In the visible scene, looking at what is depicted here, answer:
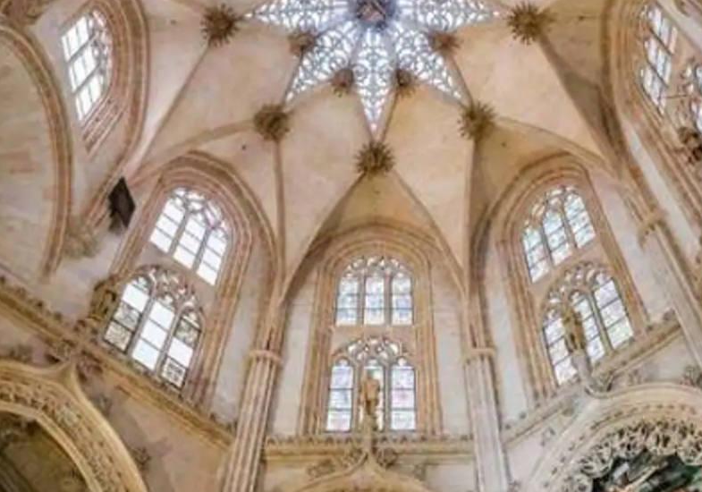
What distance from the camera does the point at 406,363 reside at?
15.1m

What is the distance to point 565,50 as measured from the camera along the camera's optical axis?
16182mm

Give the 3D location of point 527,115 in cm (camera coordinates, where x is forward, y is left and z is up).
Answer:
(1669, -341, 252)

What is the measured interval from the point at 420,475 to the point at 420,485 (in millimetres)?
262

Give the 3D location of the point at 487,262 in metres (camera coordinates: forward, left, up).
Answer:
(16.38, -2.60, -0.31)

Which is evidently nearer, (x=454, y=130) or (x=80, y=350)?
(x=80, y=350)

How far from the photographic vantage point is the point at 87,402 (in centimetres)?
1144

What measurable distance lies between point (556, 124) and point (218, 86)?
6540mm

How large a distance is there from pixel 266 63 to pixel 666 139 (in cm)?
787

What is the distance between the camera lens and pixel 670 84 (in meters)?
13.3

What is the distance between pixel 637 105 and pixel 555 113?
183 cm

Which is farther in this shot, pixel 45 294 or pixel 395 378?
pixel 395 378

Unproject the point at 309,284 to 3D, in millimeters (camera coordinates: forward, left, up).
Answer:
(16708, 805, -759)

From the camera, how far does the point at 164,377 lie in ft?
43.4

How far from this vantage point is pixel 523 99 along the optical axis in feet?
55.1

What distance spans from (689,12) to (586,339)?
5.39 m

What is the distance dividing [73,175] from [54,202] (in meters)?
0.68

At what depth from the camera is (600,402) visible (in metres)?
12.0

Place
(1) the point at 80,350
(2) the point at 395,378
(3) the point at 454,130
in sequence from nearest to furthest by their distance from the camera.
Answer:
(1) the point at 80,350
(2) the point at 395,378
(3) the point at 454,130

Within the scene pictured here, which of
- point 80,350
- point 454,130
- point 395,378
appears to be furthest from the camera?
point 454,130

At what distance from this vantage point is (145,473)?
37.9ft

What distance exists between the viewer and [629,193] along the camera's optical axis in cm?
1411

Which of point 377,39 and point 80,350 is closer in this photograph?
point 80,350
